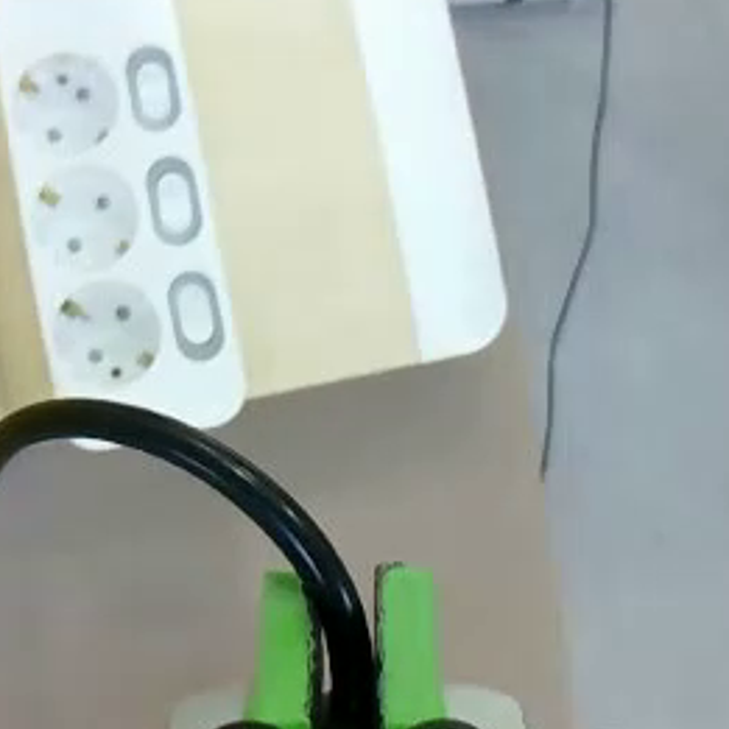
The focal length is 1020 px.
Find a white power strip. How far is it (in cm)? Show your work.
Position in the image: (93, 93)
Opposite edges: (21, 213), (205, 179)
Apparent size = √((205 − 21)² + (213 − 179)²) = 187 px
Actual size ≈ 6.8 cm
Distance from the camera = focal length × actual size / apparent size = 1020 × 6.8 / 187 = 37.1 cm
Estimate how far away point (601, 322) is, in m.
1.435
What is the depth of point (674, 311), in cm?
145.1
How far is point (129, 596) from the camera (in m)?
0.452
